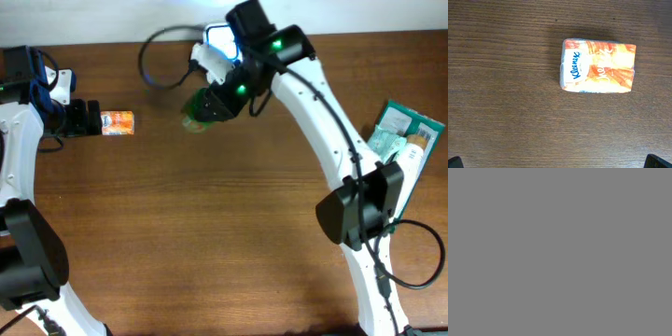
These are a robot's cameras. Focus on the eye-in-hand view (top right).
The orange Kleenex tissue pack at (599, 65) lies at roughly 18.8 cm from the camera.
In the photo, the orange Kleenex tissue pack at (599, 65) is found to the right of the gripper.
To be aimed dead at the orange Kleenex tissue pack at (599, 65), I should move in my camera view up.
